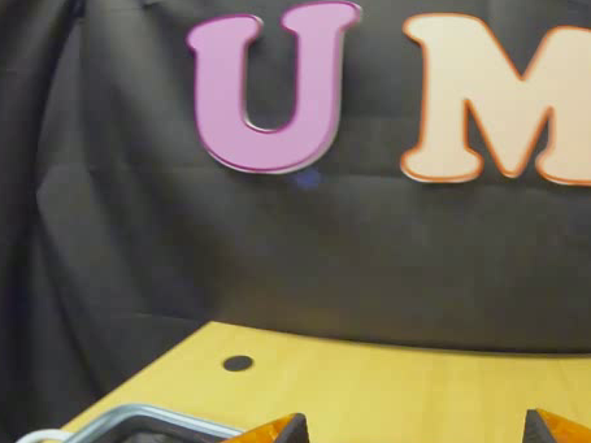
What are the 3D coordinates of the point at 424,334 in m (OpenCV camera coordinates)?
(0.207, 0.215, 0.642)

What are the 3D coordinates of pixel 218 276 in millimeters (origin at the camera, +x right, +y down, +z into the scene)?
(-148, 113, 773)

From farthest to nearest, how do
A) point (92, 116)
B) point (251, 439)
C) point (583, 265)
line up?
point (92, 116) → point (583, 265) → point (251, 439)

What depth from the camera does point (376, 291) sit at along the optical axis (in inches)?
25.69

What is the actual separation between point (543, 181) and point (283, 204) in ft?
1.319

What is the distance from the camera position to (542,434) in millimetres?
96

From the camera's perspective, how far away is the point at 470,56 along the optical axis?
510mm

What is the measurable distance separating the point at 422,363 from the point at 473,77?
49.7cm

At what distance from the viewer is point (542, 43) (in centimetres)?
47.8

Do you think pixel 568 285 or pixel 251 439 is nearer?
pixel 251 439

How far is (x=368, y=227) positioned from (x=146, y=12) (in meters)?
0.645

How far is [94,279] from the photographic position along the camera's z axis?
2.708 feet

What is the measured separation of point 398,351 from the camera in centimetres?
64.0

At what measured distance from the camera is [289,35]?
58.8cm

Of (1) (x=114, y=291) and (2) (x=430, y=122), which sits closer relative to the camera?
(2) (x=430, y=122)

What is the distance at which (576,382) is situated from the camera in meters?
0.457

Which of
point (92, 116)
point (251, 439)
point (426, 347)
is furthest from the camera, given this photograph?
point (92, 116)

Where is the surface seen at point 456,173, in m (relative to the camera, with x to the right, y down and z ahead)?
(0.224, -0.080, 0.552)

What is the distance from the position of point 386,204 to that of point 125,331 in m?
0.645

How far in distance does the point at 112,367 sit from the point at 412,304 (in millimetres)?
705

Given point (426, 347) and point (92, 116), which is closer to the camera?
point (426, 347)

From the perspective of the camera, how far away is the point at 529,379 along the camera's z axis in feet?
1.620

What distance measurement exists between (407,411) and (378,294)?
0.231 m
